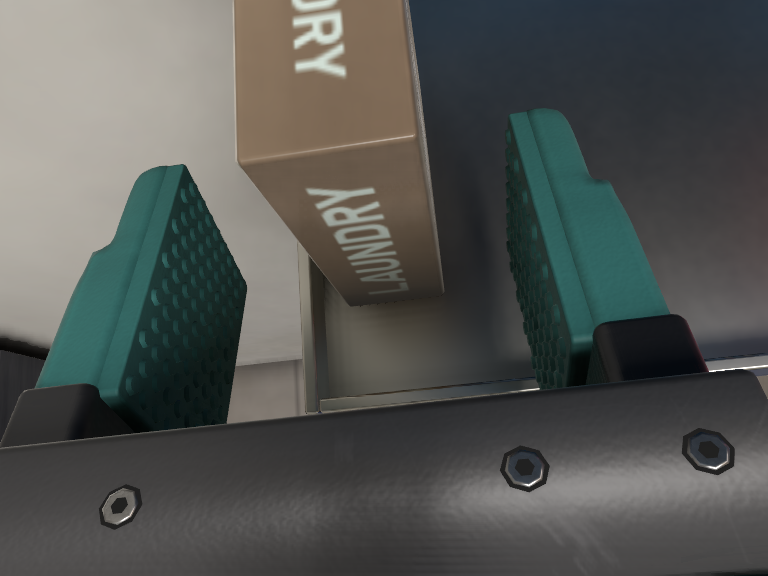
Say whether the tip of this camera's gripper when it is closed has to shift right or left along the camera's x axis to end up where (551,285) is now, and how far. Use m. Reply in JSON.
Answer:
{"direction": "right", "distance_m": 0.029}

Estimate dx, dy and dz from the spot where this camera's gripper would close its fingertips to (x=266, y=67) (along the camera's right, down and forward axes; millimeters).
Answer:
(-14, -20, -29)

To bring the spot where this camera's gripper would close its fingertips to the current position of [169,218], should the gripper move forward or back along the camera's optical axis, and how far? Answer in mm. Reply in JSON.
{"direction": "back", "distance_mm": 21}

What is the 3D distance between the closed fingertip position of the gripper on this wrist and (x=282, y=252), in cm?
49.1

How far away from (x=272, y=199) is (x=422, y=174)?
0.027 meters

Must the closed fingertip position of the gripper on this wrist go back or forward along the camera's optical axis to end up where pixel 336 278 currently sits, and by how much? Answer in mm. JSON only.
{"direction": "forward", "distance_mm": 28}

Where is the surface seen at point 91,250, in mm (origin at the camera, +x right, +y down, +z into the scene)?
(-269, -35, 563)

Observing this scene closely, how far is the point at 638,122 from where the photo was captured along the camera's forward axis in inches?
7.54

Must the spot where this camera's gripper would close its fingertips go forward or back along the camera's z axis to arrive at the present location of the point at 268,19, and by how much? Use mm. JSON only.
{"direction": "back", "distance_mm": 26}

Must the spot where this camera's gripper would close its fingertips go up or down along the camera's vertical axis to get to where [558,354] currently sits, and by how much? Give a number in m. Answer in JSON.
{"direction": "down", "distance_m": 0.026}

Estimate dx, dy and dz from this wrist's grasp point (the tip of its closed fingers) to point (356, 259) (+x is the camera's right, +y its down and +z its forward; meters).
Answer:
(-0.002, 0.010, 0.015)

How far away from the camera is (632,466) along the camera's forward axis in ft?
0.197

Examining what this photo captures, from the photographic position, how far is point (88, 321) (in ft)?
0.308

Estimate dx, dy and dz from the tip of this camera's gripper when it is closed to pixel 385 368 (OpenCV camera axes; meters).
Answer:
(0.005, 0.040, 0.051)

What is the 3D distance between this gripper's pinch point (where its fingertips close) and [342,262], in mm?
20

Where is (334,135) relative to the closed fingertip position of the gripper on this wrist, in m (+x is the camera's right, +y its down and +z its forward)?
(-0.003, -0.008, -0.034)

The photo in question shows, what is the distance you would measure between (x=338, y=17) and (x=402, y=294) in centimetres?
9.1

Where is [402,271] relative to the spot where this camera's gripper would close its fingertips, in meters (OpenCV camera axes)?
(0.010, 0.012, 0.027)

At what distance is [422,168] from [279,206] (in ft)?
0.091

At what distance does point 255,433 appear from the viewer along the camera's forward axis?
0.069m
